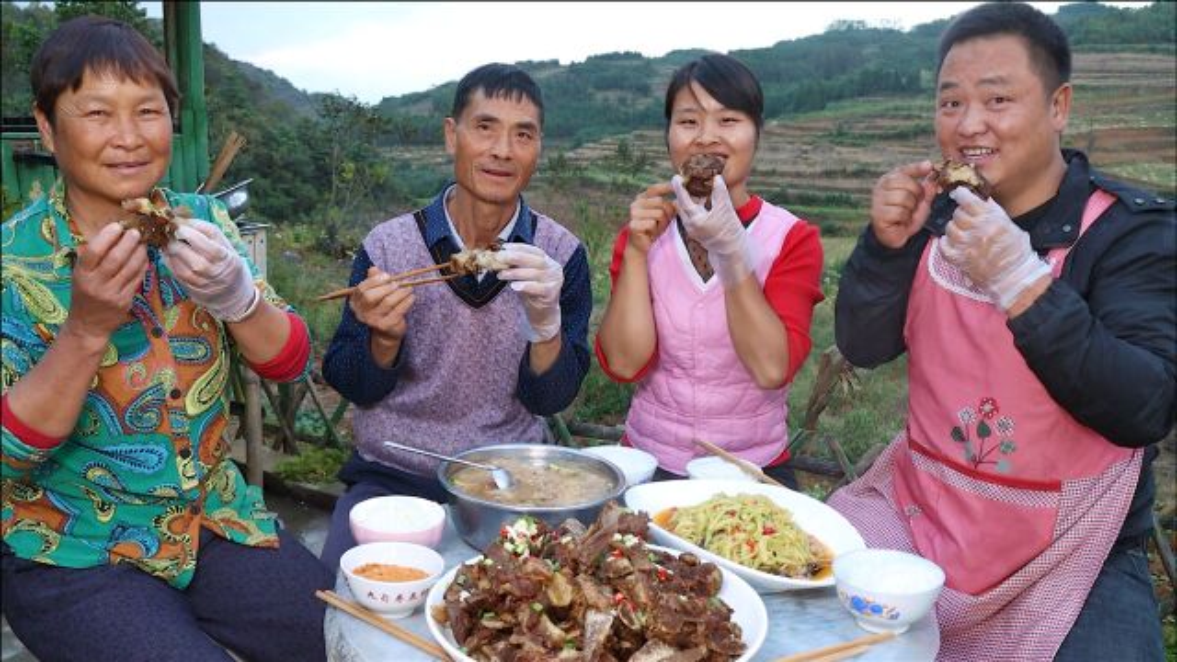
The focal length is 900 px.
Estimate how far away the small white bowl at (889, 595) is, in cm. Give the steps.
Opposite edges: (834, 580), (945, 580)
Actual span ≈ 24.0 cm
Span in the image = 945 − 834 = 111 px
Distance = focal length × actual span ÷ span in the image = 900 × 24.0 ÷ 111 = 194.6 cm
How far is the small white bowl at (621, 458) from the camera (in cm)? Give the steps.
Opposite edges: (582, 449), (658, 464)
Actual span ≈ 22.4 cm
Span in the image = √((658 − 582)² + (464 − 449)²) = 77 px
Distance = focal length × actual span ÷ span in the image = 900 × 22.4 ÷ 77 = 261.8 cm
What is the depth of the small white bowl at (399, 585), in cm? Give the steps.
Opposite edges: (339, 571), (444, 571)
Actual span ≈ 22.3 cm
Span in the image = 444 − 339 = 105 px
Distance = focal length × actual span ÷ span in the image = 900 × 22.3 ÷ 105 = 191.1 cm
